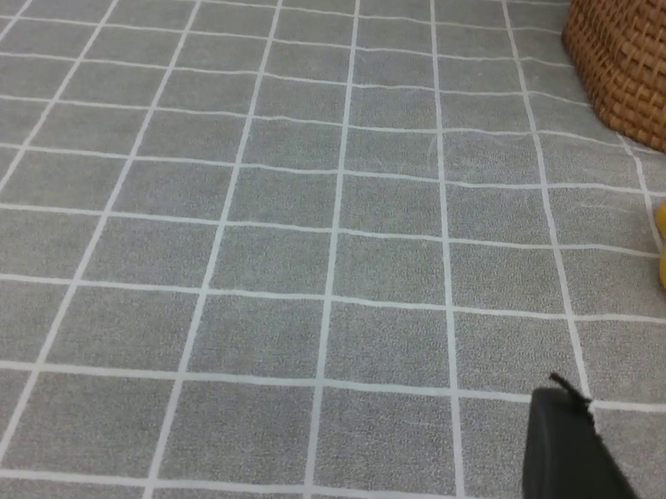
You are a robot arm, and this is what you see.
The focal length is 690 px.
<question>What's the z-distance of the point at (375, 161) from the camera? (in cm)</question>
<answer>32.7 cm</answer>
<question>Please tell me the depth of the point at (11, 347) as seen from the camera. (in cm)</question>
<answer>24.2 cm</answer>
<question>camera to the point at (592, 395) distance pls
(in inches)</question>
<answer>9.3 in</answer>
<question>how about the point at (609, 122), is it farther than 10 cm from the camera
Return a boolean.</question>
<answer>true</answer>
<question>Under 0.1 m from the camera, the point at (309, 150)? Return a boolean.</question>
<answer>false</answer>
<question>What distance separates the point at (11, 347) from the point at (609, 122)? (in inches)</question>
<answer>11.4 in</answer>
